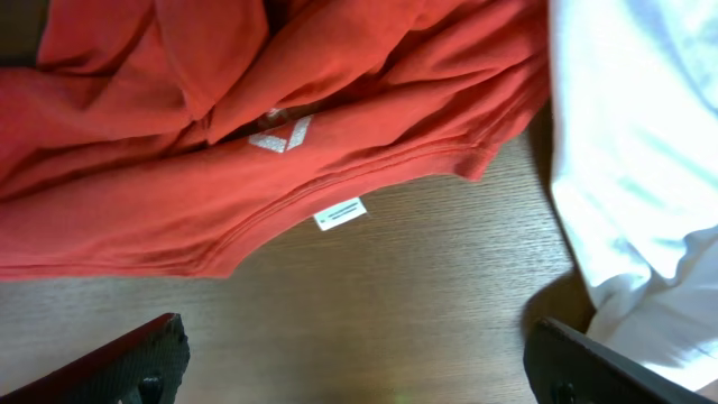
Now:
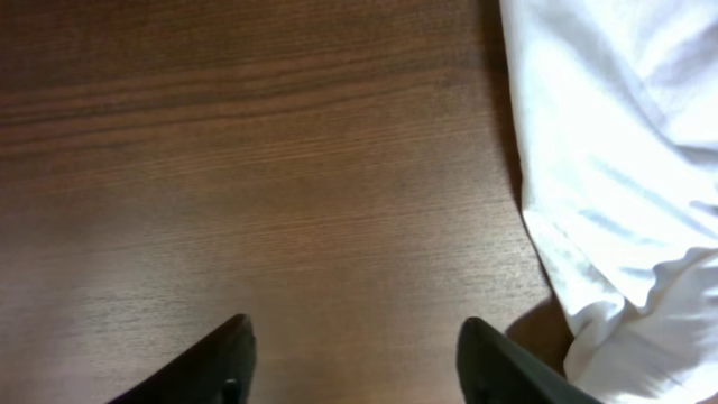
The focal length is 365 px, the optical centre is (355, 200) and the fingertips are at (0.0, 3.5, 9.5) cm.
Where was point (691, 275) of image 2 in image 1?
out of view
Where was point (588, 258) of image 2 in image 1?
[619, 230]
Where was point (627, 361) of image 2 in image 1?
[653, 332]
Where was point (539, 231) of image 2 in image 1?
[566, 204]
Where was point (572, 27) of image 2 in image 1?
out of view
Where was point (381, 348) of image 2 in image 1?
[403, 323]
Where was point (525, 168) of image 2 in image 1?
[559, 137]
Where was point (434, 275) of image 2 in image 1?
[455, 250]
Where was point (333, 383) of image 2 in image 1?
[354, 357]
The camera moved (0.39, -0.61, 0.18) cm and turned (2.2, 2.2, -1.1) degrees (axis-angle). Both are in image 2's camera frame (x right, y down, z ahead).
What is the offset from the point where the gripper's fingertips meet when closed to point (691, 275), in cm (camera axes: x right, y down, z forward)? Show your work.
In image 1: out of view, so can't triangulate
Estimated depth: about 21.2 cm
Right of the camera: about 19.7 cm
Down from the camera: about 4.4 cm
From the fingertips = (right, down, depth) - fingertips = (19.7, 4.4, 21.2) - (0.0, 3.5, 9.5) = (19.7, 0.9, 11.7) cm
Between the fingers? no
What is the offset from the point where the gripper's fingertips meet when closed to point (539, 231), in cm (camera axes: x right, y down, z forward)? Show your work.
In image 1: (566, 204)
Lens distortion: small
With the camera's turn undone = (566, 204) rotated by (-2.2, -2.2, 1.1) degrees = (548, 222)
Disparity in x = 548 - 539 = 9 px, too small to triangulate
Estimated depth: about 22.5 cm
Right of the camera = (x - centre x) * depth / focal length = (539 - 355) * 22.5 / 365 = 11.3 cm
Down from the camera = (y - centre y) * depth / focal length = (231 - 200) * 22.5 / 365 = 1.9 cm
From the fingertips = (right, down, depth) - fingertips = (11.3, 1.9, 22.5) - (0.0, 3.5, 9.5) = (11.3, -1.6, 13.0) cm
Between the fingers? no
